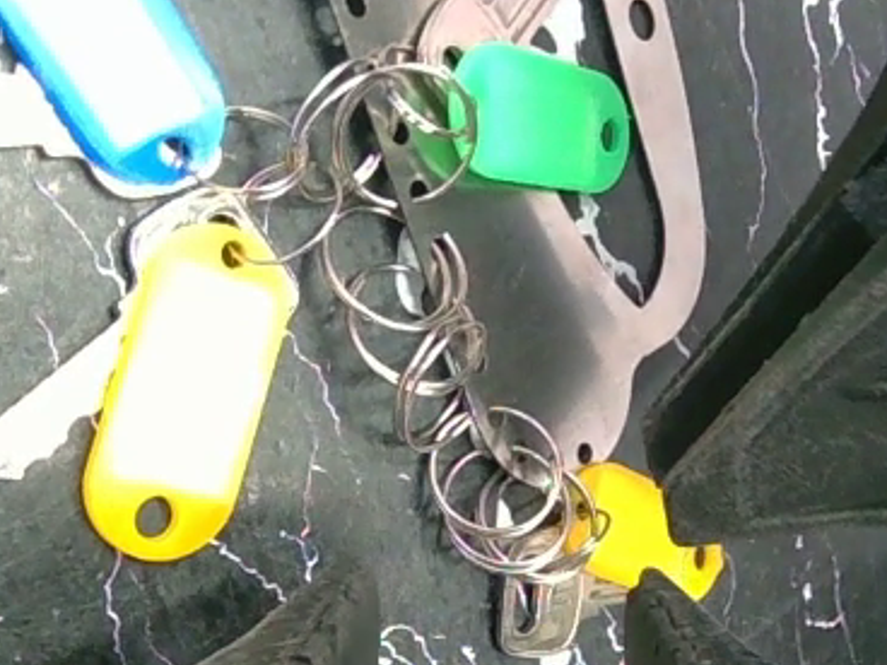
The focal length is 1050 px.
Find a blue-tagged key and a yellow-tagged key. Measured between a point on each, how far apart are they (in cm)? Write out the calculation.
Blue-tagged key: pixel (78, 18), depth ≈ 13.4 cm
Yellow-tagged key: pixel (167, 391), depth ≈ 14.5 cm
Difference across the image ≈ 4.9 cm
Depth difference = 14.5 - 13.4 = 1.1 cm
Total distance = √(difference across the image² + depth difference²) = √(4.9² + 1.1²) = 5.0 cm
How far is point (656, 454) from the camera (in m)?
0.186
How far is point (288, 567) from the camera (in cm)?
16.3
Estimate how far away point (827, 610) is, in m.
0.263
